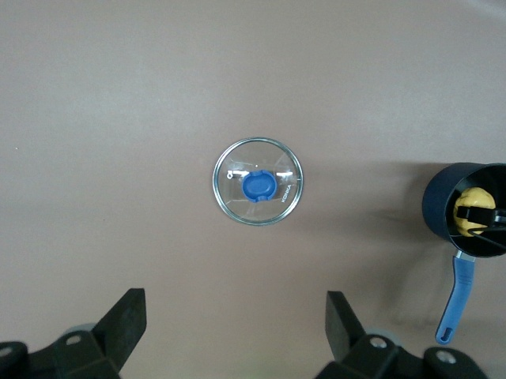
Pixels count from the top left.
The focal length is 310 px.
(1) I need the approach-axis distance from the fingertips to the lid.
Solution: 39.2 cm
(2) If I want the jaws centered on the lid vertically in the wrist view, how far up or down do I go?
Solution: 5.6 cm up
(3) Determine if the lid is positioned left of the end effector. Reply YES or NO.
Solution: NO
